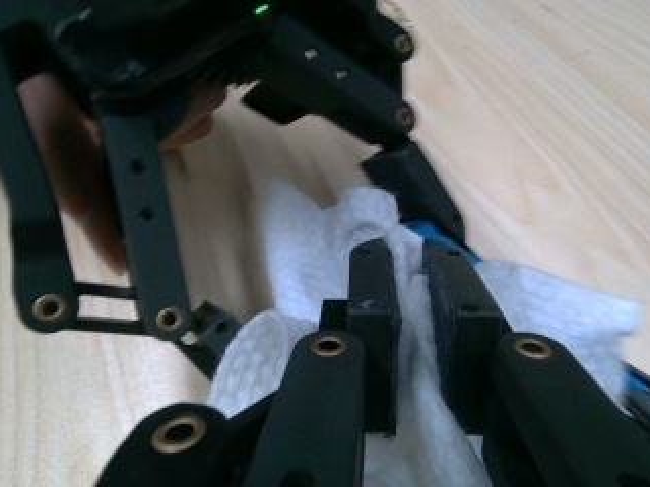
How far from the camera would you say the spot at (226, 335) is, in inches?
3.9
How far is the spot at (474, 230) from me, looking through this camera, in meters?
0.164
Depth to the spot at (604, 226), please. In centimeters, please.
16.0
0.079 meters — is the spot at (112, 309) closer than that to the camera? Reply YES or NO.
NO
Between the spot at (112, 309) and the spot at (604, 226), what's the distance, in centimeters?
18.2
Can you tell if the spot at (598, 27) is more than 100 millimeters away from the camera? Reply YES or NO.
YES
